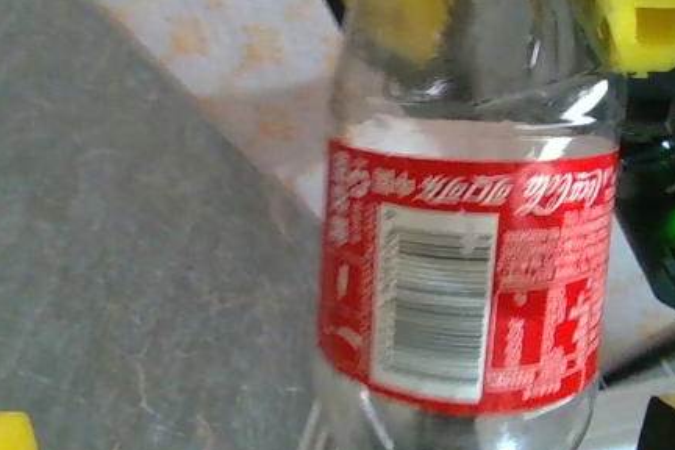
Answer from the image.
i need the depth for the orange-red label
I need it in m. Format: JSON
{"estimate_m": 0.102}
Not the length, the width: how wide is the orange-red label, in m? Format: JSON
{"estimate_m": 0.051}
